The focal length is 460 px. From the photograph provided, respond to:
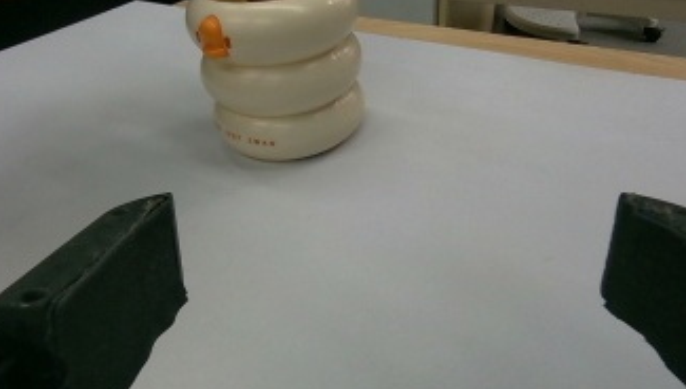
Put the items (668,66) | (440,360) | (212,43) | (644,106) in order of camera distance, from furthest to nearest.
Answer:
(668,66)
(644,106)
(212,43)
(440,360)

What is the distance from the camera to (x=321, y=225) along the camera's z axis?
9.76 inches

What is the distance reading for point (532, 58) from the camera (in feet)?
1.259

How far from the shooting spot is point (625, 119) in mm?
300

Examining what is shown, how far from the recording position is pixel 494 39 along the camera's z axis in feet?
1.500

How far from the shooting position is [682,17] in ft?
3.742

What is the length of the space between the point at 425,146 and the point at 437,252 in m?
0.093

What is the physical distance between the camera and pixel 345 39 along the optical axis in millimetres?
275

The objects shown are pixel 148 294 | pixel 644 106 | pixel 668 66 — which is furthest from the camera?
pixel 668 66

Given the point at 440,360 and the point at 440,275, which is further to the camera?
the point at 440,275

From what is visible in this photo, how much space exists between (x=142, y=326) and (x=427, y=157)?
0.232 meters

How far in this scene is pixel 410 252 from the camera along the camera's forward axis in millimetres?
227

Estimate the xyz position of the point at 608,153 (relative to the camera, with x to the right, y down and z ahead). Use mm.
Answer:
(161, -25, 274)

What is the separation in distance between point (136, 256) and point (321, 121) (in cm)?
21.7

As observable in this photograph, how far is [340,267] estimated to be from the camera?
22.4 cm

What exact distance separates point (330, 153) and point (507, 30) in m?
1.871

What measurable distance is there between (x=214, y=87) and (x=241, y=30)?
0.156 feet

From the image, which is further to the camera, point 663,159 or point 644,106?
point 644,106

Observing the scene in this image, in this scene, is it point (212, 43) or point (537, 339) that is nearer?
point (537, 339)

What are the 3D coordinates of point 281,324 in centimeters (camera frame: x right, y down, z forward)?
(-2.6, 5.6, 20.2)

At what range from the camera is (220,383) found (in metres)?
0.183

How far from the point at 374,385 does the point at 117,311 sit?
129 mm

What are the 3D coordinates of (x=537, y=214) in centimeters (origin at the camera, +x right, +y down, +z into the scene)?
(10.2, 1.0, 23.9)
